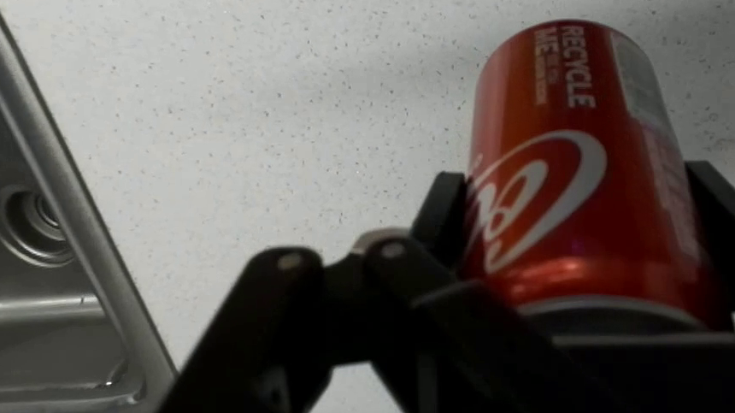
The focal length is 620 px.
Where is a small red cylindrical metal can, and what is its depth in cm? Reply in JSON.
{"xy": [587, 254], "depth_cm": 11.9}
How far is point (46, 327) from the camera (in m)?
0.756
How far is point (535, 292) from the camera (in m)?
0.118
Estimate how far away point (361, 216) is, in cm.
51.6
